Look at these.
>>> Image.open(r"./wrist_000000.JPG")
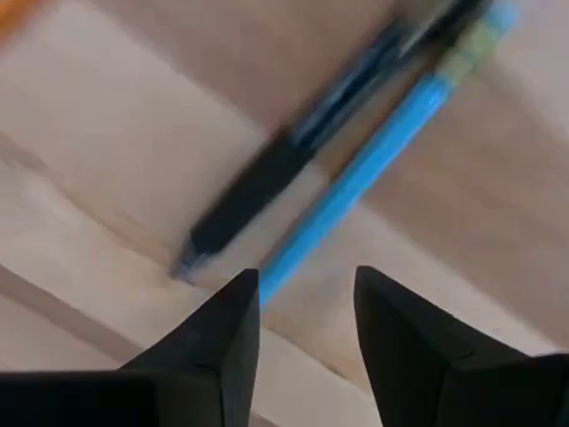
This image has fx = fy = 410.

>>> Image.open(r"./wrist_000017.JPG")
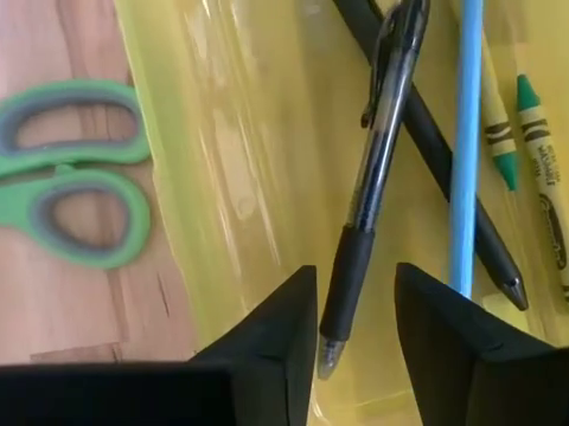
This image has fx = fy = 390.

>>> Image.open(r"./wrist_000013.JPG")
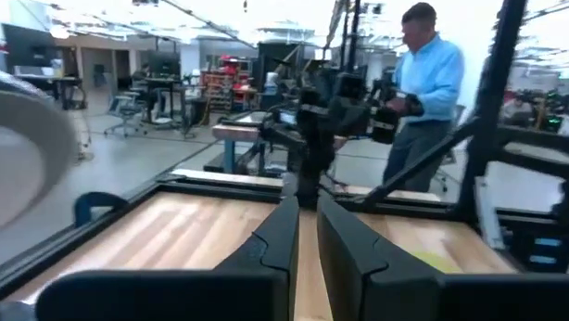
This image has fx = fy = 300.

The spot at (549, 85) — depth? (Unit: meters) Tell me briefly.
Roughly 3.601 meters.
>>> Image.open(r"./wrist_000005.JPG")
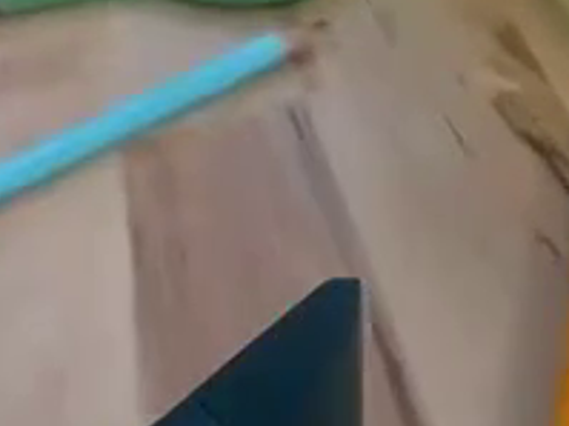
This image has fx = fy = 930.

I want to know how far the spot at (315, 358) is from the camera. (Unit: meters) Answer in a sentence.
It's about 0.082 meters away.
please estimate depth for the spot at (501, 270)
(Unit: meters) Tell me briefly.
Roughly 0.158 meters from the viewpoint.
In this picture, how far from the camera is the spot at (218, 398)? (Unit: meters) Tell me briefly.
Estimated at 0.075 meters.
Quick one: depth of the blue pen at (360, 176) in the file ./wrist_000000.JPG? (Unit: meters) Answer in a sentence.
It's about 0.102 meters away.
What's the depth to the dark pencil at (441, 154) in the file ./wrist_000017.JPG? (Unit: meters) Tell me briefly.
Approximately 0.131 meters.
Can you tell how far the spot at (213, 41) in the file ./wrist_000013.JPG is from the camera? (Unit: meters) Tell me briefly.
4.671 meters from the camera.
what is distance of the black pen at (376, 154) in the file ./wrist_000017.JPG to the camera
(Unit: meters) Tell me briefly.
Somewhere near 0.125 meters.
